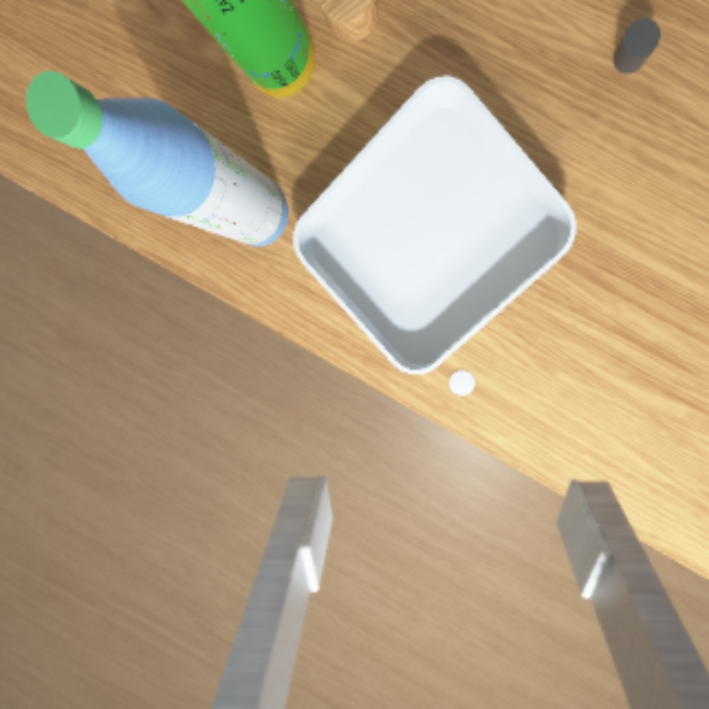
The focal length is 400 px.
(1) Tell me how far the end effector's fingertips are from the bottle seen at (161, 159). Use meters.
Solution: The bottle seen at (161, 159) sits 0.27 metres from the gripper's fingertips.
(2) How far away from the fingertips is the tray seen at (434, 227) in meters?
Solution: Right now, the tray is 0.33 metres from the gripper tips.
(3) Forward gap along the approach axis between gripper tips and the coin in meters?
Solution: For the fingertips to be even with the coin, the arm must advance 0.27 metres.
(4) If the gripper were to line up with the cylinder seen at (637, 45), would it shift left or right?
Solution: Measured against the claw, the cylinder seen at (637, 45) lies right.
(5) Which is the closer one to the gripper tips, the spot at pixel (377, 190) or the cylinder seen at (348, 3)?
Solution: Looking at the spot at pixel (377, 190) and the cylinder seen at (348, 3), the one closer to the robot's fingers is the spot at pixel (377, 190).
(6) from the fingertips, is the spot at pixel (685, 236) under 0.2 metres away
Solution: No.
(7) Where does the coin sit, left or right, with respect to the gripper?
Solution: To reach the coin, the hand has to go right.
